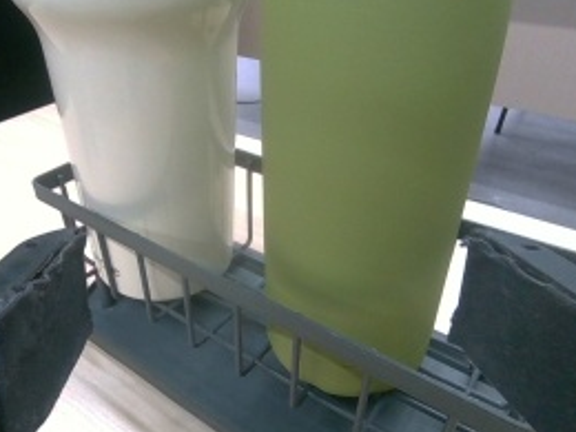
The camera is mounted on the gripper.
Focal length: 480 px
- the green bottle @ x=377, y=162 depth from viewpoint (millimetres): 138
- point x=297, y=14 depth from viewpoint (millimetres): 128
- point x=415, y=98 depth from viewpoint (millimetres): 130
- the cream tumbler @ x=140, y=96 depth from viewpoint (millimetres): 180
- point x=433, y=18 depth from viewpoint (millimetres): 120
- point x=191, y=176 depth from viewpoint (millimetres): 208
